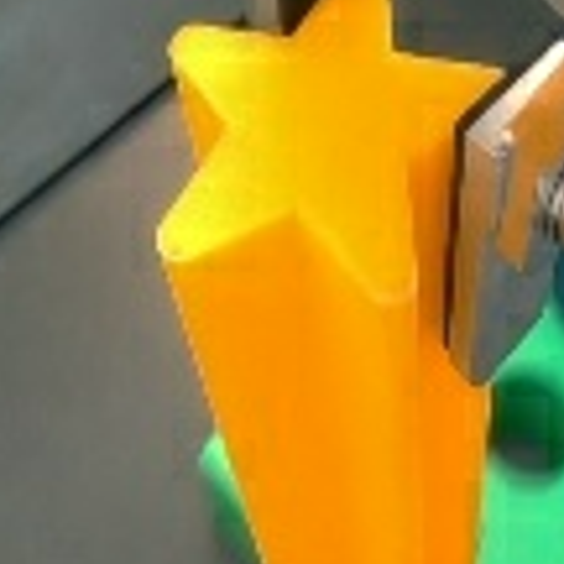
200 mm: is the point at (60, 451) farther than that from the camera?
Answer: yes
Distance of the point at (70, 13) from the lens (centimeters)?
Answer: It's roughly 59.4 cm from the lens.
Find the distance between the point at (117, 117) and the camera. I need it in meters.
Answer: Roughly 0.605 m from the viewpoint.
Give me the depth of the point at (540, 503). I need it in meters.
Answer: About 0.382 m.
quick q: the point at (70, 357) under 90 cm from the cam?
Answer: yes
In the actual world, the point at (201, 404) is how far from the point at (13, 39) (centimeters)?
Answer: Roughly 23.6 cm.
